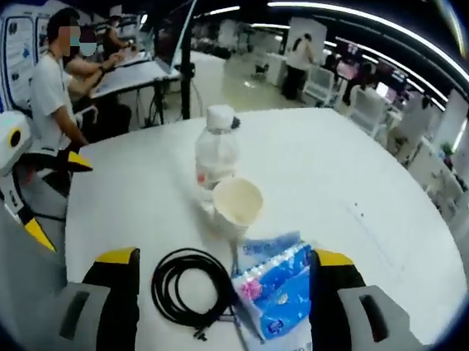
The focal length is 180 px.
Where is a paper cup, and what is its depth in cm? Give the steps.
Pixel: (237, 198)
Edges: (214, 208), (260, 208)
Apparent size = 260 − 214 = 46 px
Physical size ≈ 5.9 cm
Depth = focal length × physical size / apparent size = 180 × 5.9 / 46 = 23.1 cm
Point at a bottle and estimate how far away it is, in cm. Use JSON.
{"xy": [216, 146], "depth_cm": 21.1}
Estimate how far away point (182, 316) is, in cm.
16.1
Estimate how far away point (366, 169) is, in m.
0.43
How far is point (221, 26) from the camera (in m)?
3.73
